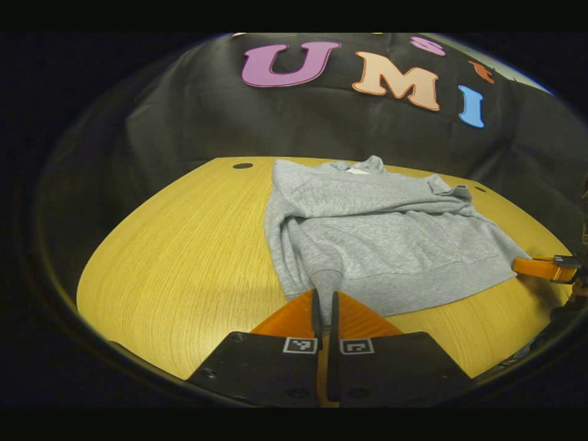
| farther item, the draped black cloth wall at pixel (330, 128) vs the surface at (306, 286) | The draped black cloth wall at pixel (330, 128) |
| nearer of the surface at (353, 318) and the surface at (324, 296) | The surface at (353, 318) |
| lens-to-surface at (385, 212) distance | 270 mm |
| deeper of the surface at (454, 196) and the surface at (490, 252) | The surface at (454, 196) |
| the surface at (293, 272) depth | 173 mm |
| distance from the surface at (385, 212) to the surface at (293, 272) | 181 mm |
